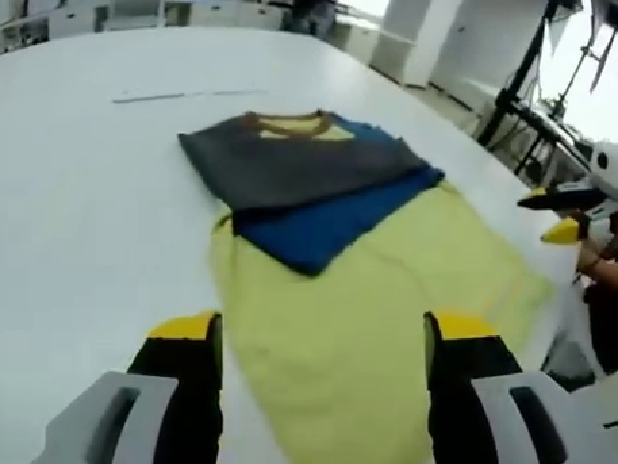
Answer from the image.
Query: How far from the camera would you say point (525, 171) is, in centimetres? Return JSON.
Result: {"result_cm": 153.0}
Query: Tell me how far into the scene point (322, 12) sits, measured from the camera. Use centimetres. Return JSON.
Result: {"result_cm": 187.8}
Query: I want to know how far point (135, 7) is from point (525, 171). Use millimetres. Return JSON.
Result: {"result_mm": 2967}
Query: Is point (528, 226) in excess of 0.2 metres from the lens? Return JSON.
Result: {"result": true}
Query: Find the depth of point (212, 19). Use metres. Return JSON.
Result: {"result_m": 1.673}
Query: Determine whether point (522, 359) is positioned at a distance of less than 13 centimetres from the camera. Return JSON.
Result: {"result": false}
